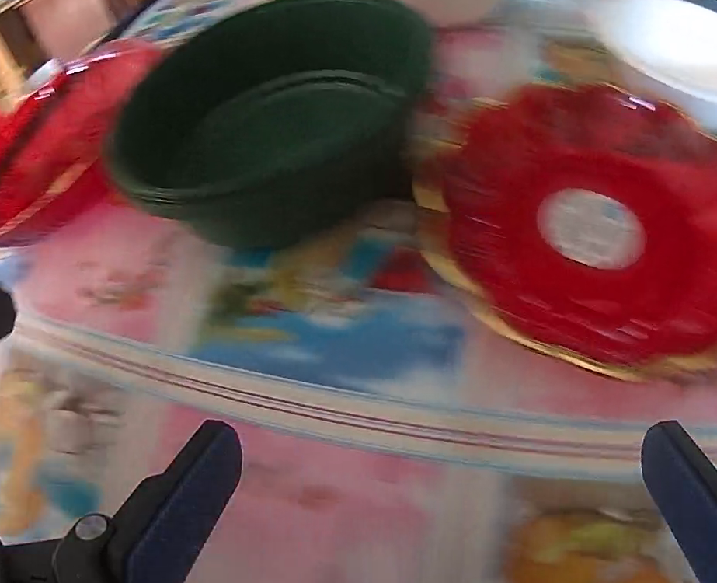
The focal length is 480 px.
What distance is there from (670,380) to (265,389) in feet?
0.544

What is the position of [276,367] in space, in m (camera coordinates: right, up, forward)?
(-0.035, -0.032, 0.199)

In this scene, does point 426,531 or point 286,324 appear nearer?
point 426,531

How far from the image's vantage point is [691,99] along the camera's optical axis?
0.185 m

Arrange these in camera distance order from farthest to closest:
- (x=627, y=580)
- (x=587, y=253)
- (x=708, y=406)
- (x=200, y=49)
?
(x=200, y=49), (x=587, y=253), (x=708, y=406), (x=627, y=580)

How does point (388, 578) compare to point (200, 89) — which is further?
point (200, 89)

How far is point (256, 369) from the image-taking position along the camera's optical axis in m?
0.200

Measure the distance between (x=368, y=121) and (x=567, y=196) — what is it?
0.345 ft

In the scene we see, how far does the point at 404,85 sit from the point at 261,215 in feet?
0.255

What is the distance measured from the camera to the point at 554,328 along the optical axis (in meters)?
0.169

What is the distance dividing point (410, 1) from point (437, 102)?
0.266ft

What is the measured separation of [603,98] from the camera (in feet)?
0.676

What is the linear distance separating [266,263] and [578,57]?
24.2 cm

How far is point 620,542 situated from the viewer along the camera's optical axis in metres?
0.133

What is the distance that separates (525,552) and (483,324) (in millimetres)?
92

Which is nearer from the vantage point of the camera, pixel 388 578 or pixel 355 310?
pixel 388 578

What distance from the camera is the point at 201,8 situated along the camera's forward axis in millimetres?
433

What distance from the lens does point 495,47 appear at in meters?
0.290

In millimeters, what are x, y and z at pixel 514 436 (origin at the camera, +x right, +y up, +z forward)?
(56, -54, 163)

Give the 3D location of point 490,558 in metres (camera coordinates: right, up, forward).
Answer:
(0.042, -0.093, 0.143)

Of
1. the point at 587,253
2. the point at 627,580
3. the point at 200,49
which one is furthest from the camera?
the point at 200,49

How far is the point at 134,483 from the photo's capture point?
18.4 cm

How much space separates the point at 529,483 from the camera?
153mm
